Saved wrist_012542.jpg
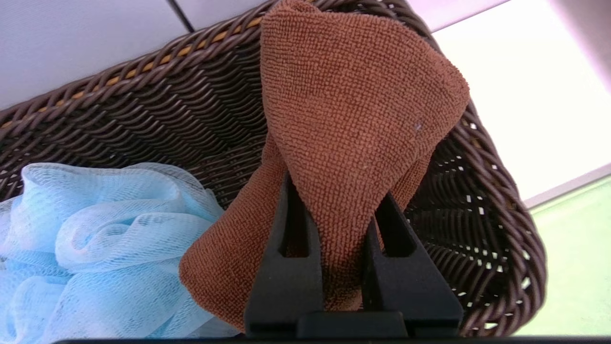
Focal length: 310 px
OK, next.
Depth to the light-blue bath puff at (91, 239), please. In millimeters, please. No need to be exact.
133

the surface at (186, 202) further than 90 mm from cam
yes

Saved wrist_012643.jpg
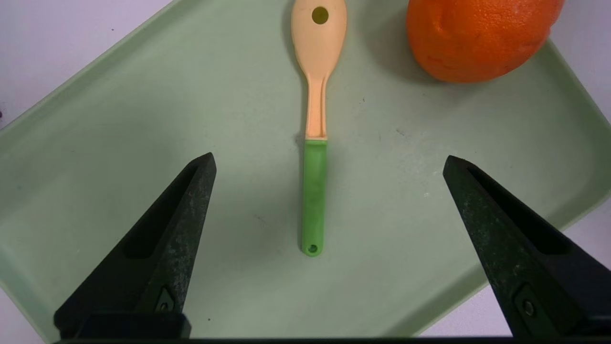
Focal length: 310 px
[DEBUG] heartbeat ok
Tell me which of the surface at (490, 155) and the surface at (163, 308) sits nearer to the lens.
surface at (163, 308)

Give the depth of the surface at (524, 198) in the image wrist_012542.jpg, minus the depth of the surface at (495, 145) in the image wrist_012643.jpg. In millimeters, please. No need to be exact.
34

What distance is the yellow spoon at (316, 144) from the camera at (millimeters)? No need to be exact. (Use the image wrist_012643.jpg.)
191

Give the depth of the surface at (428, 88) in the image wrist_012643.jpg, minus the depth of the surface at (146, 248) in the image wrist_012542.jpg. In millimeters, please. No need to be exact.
62

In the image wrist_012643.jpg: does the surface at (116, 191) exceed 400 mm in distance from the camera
no

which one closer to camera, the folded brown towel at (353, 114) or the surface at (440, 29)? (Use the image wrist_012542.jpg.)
folded brown towel at (353, 114)

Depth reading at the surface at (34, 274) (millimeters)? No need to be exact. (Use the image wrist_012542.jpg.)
135

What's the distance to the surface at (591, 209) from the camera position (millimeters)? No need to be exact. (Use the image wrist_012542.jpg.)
235

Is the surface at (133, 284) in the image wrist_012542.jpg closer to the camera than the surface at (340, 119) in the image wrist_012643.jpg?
yes

